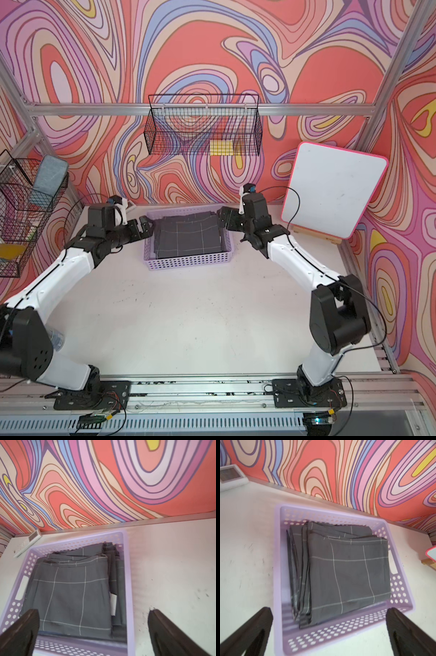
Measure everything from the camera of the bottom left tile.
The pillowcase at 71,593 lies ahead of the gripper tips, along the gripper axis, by 17 cm.
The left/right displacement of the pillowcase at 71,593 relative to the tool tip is 7 cm left.
